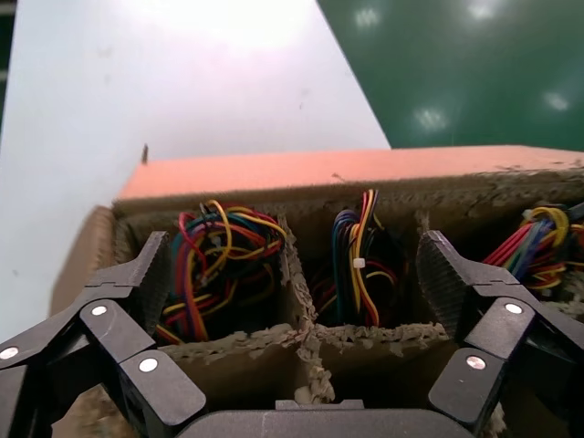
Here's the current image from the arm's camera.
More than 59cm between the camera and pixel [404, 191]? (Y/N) N
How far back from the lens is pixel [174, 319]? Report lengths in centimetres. Pixel [174, 319] sits about 20.1cm away.
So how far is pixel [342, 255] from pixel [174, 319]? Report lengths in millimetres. roughly 97mm
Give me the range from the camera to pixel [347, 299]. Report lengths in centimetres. Pixel [347, 299] sits about 22.7cm away.
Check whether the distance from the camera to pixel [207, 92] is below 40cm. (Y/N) N
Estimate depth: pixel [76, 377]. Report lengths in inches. Somewhere near 3.7in.
